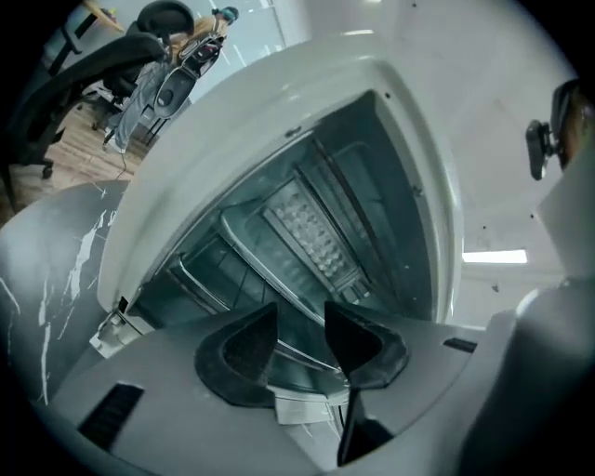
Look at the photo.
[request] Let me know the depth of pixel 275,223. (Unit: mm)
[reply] 292 mm
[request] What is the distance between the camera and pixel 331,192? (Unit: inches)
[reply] 9 in
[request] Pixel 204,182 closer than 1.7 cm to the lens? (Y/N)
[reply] N
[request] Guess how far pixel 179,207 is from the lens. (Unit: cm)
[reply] 4 cm
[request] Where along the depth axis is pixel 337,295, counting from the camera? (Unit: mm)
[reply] 345 mm
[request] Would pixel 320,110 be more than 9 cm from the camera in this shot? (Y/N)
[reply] N
